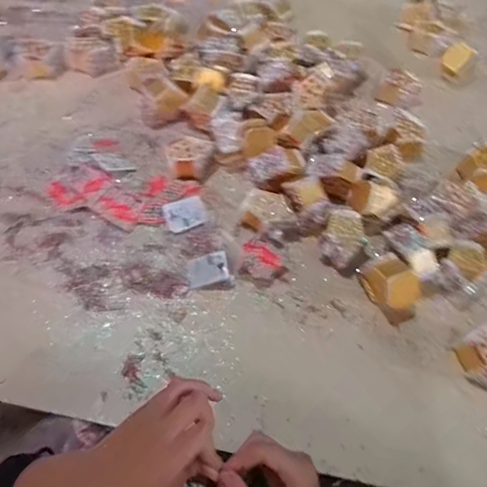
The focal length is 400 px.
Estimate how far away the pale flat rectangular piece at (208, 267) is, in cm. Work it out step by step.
Edges: (187, 275), (227, 264)
True span ≈ 6.0 cm
Span in the image = √((227 − 187)² + (275 − 264)²) = 41 px
Depth = focal length × true span / span in the image = 400 × 6.0 / 41 = 58.5 cm
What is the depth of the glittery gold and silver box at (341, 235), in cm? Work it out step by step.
Edges: (341, 207), (341, 270)
True span ≈ 9.4 cm
Span in the image = 270 − 207 = 63 px
Depth = focal length × true span / span in the image = 400 × 9.4 / 63 = 59.7 cm
